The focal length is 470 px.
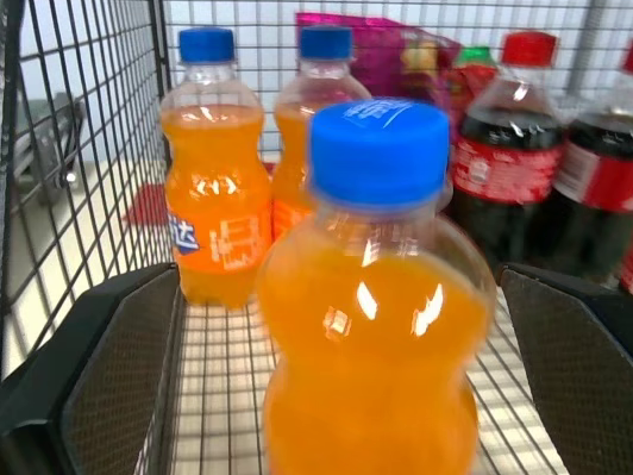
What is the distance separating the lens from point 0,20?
8.2cm

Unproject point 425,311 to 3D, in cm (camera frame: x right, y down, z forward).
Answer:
(2.2, 1.5, 9.5)

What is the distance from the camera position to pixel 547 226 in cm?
31.2

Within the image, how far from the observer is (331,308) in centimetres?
9.5

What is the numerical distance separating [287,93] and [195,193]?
75mm

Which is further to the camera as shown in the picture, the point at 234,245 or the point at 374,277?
the point at 234,245

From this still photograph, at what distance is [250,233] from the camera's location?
27.0 centimetres

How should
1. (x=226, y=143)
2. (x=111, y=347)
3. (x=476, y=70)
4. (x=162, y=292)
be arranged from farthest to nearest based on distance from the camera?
(x=476, y=70)
(x=226, y=143)
(x=162, y=292)
(x=111, y=347)

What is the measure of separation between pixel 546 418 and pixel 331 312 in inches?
1.71

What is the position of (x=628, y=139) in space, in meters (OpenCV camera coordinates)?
(0.173, -0.054, 0.266)

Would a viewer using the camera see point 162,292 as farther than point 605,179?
No

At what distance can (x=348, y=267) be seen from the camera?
0.10 meters

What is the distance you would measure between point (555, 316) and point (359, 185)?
4.1 centimetres

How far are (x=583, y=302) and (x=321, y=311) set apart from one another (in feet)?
0.15

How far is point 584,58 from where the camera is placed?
2.358 ft

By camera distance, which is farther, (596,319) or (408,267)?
(408,267)

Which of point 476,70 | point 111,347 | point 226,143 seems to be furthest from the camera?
point 476,70

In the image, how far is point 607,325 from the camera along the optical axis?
71mm

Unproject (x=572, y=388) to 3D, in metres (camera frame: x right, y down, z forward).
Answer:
(0.041, 0.025, 0.077)

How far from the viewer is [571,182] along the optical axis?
28.9 centimetres

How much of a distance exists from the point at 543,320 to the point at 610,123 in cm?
23.7

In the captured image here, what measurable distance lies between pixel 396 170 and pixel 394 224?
0.040 feet

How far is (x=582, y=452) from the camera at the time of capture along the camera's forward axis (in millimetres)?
76
